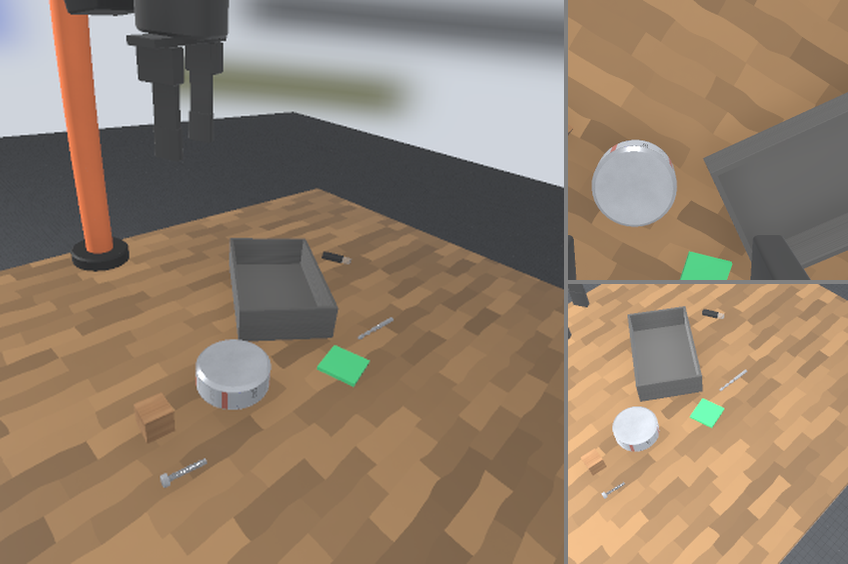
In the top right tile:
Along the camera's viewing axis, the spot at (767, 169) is 38.6 centimeters out.
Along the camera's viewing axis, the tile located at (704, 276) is 40.2 centimeters out.
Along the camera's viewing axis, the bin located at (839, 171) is 39.9 centimeters out.
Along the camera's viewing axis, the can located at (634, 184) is 33.3 centimeters out.
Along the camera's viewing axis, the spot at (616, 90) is 34.4 centimeters out.
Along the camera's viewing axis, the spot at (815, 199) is 40.3 centimeters out.
